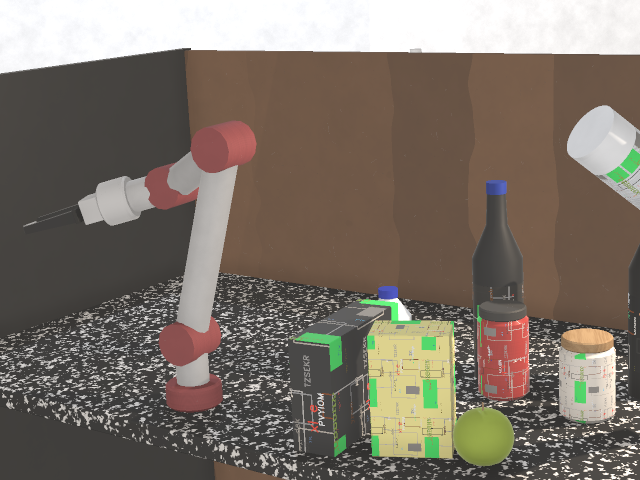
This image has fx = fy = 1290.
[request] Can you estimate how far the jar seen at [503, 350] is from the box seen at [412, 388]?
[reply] 0.24 meters
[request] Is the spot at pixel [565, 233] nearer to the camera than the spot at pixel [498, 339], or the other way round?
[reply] the spot at pixel [498, 339]
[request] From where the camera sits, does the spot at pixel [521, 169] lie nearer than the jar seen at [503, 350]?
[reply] no
